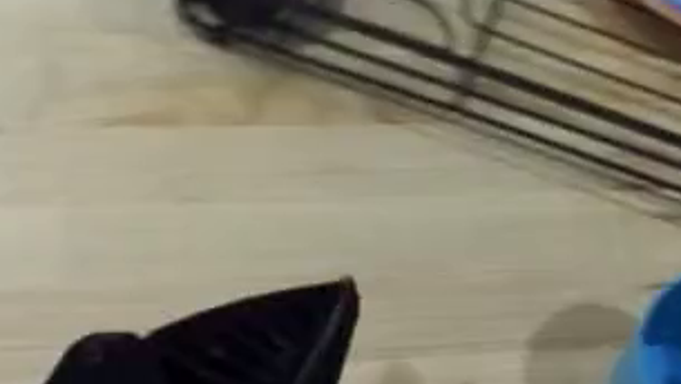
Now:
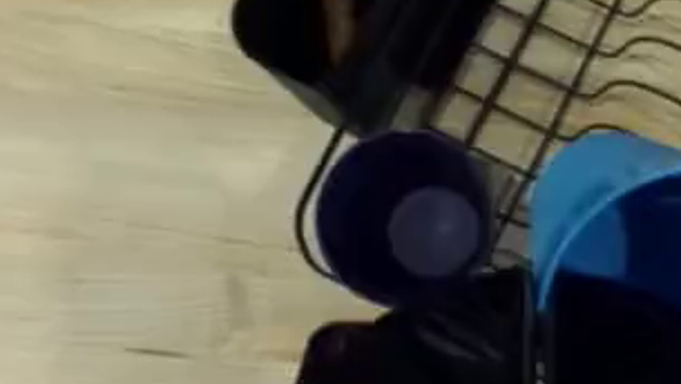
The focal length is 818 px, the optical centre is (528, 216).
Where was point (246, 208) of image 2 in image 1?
[59, 2]
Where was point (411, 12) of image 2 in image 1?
out of view
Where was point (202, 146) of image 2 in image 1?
out of view
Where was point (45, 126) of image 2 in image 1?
out of view
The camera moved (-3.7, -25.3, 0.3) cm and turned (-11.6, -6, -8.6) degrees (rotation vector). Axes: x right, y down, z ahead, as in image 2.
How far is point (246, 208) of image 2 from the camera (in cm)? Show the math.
Same point in image 1: (59, 2)
Lens distortion: small
Corrected for the turn = (59, 2) rotated by (11.6, 6, 8.6) degrees = (183, -236)
Parallax in y = -236 - 208 = -444 px
Pixels from centre = -236 - 216 = -452 px
Depth = (focal length * move down - pixels from centre * move ahead) / parallax = (818 * (-25.3) - (-452) * 0.3) / (-444) = (-20695.4 - (-135.6)) / (-444) = -20559.8 / (-444) = 46.3 cm
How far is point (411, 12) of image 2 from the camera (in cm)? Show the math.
Same point in image 1: out of view, so can't triangulate
Estimated depth: about 39.2 cm
